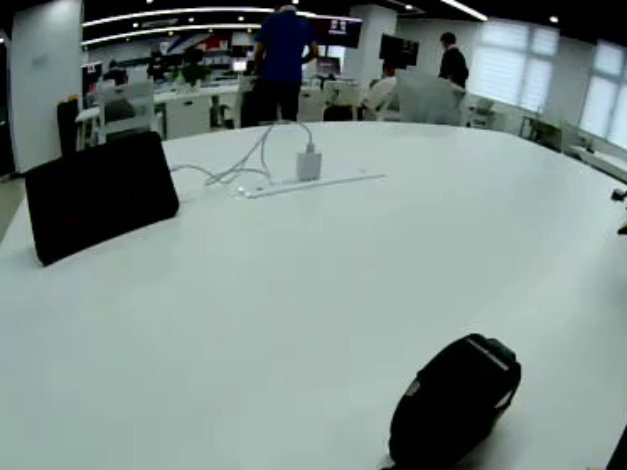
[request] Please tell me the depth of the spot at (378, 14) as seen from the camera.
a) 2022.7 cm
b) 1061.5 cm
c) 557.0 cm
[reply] c
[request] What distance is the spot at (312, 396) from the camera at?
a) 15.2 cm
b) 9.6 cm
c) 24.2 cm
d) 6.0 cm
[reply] c
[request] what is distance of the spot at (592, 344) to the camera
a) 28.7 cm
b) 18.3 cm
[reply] a
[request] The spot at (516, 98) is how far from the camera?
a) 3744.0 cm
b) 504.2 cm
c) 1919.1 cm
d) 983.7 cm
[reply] b
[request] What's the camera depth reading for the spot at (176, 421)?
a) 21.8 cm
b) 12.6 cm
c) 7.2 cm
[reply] a
